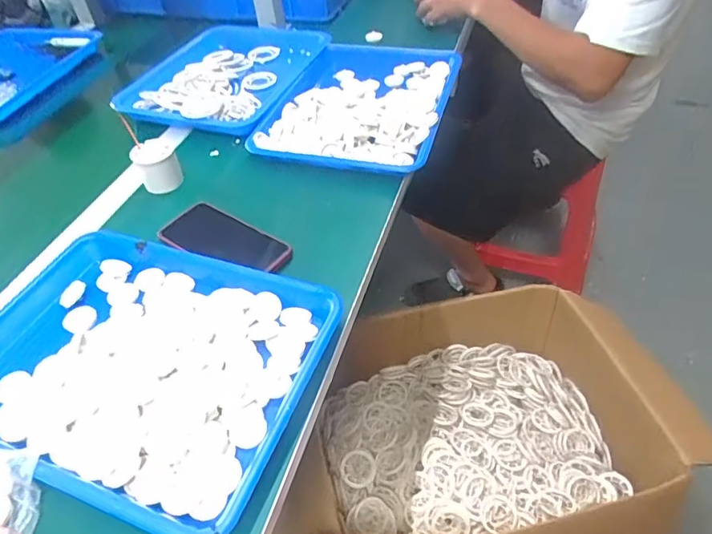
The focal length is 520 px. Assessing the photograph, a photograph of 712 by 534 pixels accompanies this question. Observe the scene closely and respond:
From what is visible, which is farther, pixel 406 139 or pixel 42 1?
pixel 42 1

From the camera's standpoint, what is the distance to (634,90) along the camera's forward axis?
1.00m

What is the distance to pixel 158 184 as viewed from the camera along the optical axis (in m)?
0.68

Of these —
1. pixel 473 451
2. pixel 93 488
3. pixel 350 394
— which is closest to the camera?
pixel 93 488

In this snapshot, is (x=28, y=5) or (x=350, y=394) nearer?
(x=350, y=394)

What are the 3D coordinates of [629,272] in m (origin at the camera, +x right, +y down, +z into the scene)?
(0.754, 0.014, 1.426)

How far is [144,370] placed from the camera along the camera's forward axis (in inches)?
18.63

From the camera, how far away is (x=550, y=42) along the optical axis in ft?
2.87

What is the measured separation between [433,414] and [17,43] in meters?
1.13

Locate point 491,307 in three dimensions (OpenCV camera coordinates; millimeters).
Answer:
(243, 72, 925)

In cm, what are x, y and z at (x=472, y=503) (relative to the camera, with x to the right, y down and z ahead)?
(17.8, 36.2, 79.0)

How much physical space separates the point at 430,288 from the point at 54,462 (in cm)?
113.8

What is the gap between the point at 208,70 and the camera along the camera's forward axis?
0.90 metres

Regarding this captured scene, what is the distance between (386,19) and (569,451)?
0.98 metres

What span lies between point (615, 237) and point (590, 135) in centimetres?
40.2

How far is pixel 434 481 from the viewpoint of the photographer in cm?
80.8

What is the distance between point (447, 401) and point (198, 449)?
2.045 feet

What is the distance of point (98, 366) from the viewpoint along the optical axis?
1.590ft

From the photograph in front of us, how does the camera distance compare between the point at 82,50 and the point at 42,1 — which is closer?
the point at 82,50

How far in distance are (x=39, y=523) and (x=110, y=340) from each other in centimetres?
16.6

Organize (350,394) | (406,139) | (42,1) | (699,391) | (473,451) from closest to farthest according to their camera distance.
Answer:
(406,139), (473,451), (350,394), (42,1), (699,391)

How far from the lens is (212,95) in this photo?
2.718 feet

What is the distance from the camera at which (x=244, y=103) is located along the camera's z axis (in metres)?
0.80
